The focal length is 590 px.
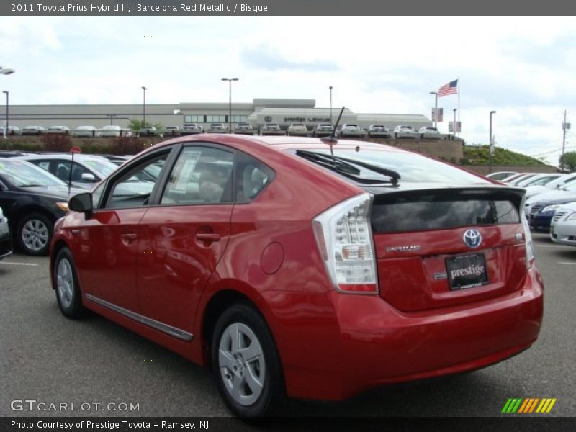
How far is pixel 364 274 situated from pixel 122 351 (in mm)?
2519

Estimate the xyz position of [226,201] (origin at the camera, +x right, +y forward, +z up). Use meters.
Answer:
(-0.38, 3.61, 0.09)

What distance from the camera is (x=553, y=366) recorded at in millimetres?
4309

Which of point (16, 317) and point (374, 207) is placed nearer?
point (374, 207)

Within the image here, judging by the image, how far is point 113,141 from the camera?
57.9 m

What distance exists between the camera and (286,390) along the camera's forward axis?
3.09 metres

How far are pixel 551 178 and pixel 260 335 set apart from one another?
19.8m

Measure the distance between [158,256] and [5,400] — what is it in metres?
1.28

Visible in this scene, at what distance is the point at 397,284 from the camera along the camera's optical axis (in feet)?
9.67

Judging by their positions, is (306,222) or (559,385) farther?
(559,385)

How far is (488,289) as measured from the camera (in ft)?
10.7

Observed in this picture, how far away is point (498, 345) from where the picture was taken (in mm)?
3207

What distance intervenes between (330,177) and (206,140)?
3.94 ft

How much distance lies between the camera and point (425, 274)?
9.93 ft

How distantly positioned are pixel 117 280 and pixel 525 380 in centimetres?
303

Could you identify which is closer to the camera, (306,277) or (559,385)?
(306,277)

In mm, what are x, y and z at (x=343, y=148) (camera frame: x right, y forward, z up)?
(392, 4148, 473)

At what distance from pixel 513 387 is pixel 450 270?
4.38ft

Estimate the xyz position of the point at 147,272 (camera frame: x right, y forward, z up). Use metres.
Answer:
(-0.97, 4.10, -0.39)

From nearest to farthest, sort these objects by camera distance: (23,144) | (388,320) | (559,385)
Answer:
(388,320)
(559,385)
(23,144)

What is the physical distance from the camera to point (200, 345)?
11.9 ft

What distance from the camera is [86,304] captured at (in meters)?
5.17

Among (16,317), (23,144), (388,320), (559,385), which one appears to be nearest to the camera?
(388,320)
